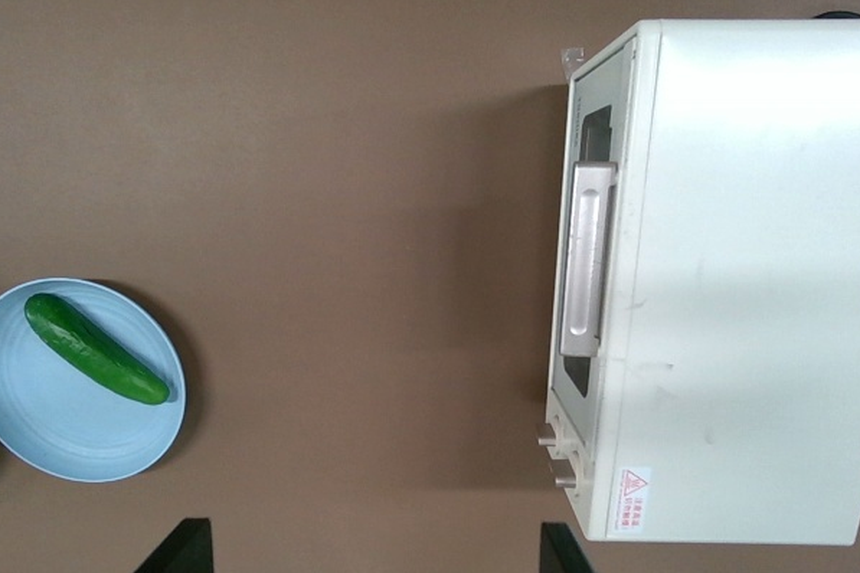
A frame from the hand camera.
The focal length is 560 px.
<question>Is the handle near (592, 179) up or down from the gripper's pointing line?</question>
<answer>Move the gripper up.</answer>
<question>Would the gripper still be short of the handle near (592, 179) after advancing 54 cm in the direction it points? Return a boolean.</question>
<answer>False</answer>
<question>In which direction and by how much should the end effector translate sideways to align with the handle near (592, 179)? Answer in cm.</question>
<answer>For the handle near (592, 179): 12.1 cm right.</answer>
